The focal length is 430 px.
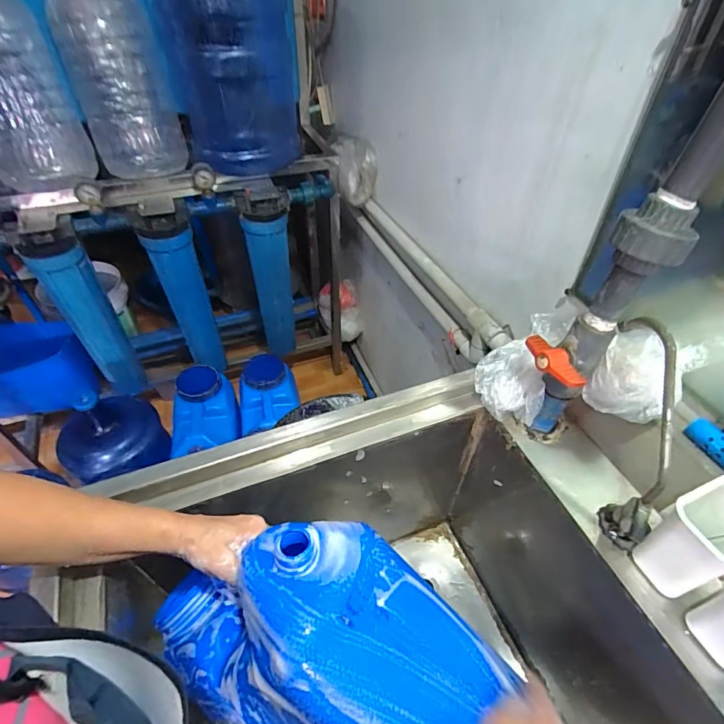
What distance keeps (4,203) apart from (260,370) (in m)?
0.724

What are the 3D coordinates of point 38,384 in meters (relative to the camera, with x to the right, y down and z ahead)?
(-1.055, 0.079, 1.426)

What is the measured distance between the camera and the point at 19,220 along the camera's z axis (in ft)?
3.480

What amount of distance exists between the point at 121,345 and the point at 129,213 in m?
0.410

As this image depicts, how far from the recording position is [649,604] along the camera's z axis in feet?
1.420

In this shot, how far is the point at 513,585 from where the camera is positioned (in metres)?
0.791

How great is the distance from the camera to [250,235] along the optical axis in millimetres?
1204

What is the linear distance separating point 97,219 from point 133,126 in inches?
9.00

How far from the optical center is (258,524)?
17.44 inches

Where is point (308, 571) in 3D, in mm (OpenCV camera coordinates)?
(-48, 190, 378)

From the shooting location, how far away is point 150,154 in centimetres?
106.6

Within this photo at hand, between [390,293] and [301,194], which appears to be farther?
[390,293]

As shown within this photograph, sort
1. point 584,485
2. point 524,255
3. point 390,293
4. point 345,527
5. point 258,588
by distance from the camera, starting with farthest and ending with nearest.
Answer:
point 390,293
point 524,255
point 584,485
point 345,527
point 258,588

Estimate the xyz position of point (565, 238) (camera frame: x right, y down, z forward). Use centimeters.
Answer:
(31.2, -18.5, 66.9)

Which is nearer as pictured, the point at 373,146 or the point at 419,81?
the point at 419,81

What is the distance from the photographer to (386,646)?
0.363 metres

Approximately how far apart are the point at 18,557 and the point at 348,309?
4.760 ft

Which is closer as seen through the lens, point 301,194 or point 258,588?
point 258,588

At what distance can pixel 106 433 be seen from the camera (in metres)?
1.166

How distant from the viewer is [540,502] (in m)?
0.918

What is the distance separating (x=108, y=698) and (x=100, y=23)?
1172mm

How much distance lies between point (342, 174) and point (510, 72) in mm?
533

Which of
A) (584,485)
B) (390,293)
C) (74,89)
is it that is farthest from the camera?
(390,293)
